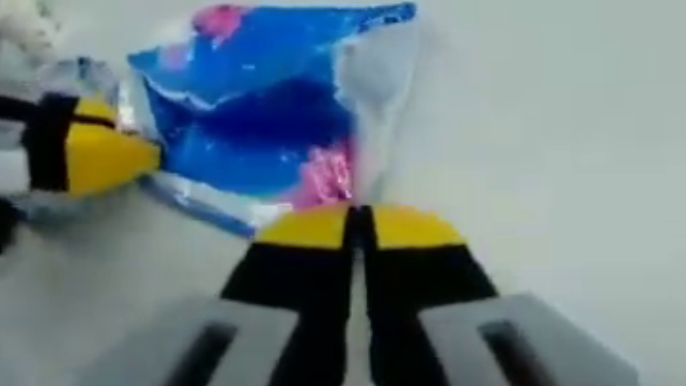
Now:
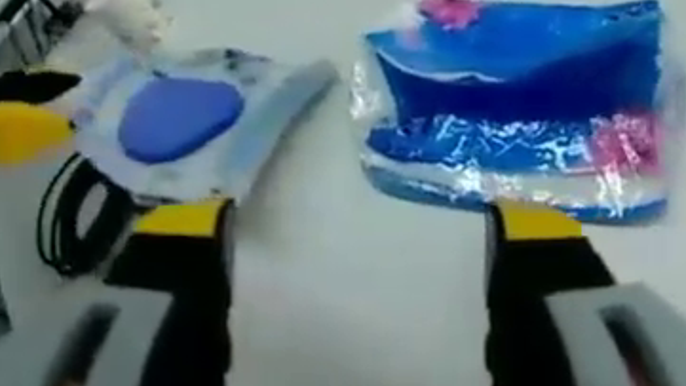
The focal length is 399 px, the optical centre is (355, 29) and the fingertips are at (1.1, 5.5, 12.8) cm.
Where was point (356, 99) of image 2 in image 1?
[120, 115]
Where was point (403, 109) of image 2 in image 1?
[162, 121]
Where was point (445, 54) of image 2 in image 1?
[193, 71]
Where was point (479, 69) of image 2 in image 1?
[197, 90]
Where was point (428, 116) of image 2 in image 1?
[184, 128]
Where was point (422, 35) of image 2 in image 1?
[187, 50]
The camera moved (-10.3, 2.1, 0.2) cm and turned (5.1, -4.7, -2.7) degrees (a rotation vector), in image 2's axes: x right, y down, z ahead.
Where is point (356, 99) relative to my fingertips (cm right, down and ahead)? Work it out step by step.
Same point in image 1: (120, 115)
Lens distortion: too large to triangulate
Depth by eye ≈ 17.4 cm
Right of the camera = (x - centre x) * depth / focal length = (356 - 355) * 17.4 / 399 = 0.0 cm
Down from the camera = (y - centre y) * depth / focal length = (99 - 29) * 17.4 / 399 = 3.1 cm
Offset = (right, down, depth) - fingertips = (0.0, 3.1, 17.4) - (1.1, 5.5, 12.8) = (-1.1, -2.4, 4.6) cm
Between the fingers? no
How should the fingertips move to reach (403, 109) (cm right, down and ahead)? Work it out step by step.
Same point in image 1: (162, 121)
Lens distortion: too large to triangulate
Depth by eye ≈ 17.8 cm
Right of the camera = (x - centre x) * depth / focal length = (403 - 355) * 17.8 / 399 = 2.1 cm
Down from the camera = (y - centre y) * depth / focal length = (109 - 29) * 17.8 / 399 = 3.6 cm
Offset = (right, down, depth) - fingertips = (2.1, 3.6, 17.8) - (1.1, 5.5, 12.8) = (1.0, -1.9, 5.0) cm
Between the fingers? no
